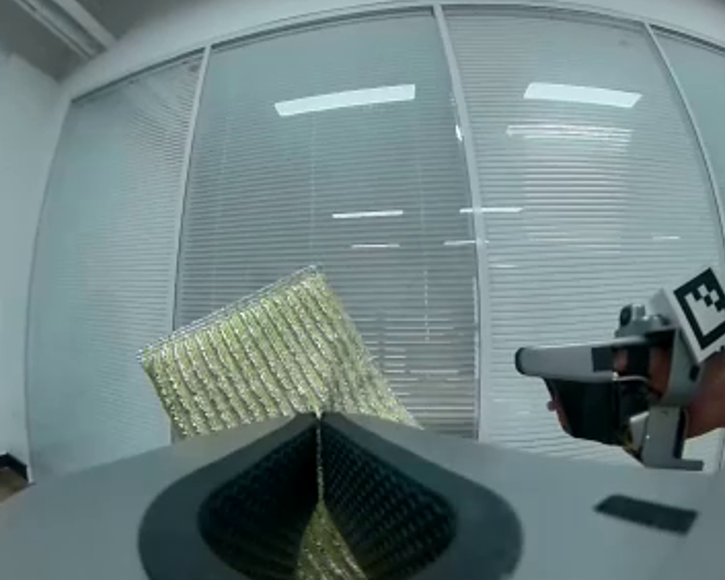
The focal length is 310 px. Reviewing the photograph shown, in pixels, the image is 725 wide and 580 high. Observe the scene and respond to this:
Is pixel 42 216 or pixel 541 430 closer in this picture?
pixel 541 430

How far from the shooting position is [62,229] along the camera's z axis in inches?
47.48

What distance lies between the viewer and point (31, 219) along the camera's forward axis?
1.214m

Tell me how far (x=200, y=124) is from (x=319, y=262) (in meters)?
0.881

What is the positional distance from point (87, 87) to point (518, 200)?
2537 mm

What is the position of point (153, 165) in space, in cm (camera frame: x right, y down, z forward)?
(-96.5, -57.7, 116.7)

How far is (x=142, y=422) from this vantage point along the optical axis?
1058mm

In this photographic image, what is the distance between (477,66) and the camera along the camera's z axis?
1084 millimetres

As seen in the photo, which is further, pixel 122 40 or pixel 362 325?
pixel 122 40

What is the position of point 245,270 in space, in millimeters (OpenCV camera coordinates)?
(-429, -69, 1082)

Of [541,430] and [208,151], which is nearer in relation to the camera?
[541,430]

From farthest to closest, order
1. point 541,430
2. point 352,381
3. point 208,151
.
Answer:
point 208,151 > point 541,430 > point 352,381

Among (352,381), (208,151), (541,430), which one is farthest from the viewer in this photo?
(208,151)

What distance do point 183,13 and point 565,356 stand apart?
2.328 m

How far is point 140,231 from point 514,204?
1511 millimetres

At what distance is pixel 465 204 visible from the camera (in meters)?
1.039

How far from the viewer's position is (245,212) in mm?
1104

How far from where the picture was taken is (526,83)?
41.78 inches

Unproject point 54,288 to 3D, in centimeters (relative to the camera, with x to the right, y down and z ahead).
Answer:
(-162.8, 3.0, 117.6)

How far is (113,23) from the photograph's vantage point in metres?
1.325

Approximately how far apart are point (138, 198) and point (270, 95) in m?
0.773

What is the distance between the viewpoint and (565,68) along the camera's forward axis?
1.053m

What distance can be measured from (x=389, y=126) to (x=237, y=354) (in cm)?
117.2
